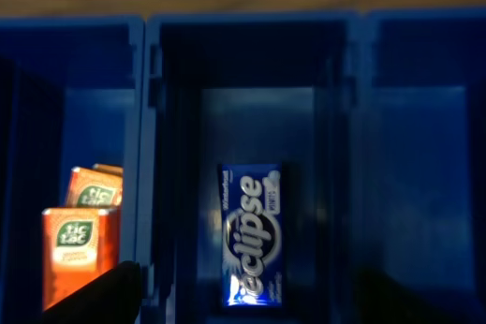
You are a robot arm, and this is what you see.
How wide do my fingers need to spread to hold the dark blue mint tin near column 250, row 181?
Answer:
approximately 0.031 m
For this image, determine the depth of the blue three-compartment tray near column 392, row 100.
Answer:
approximately 0.210 m
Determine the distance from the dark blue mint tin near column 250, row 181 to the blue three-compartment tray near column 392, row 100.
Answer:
approximately 0.121 m
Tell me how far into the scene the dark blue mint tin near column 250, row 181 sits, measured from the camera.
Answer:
approximately 0.165 m
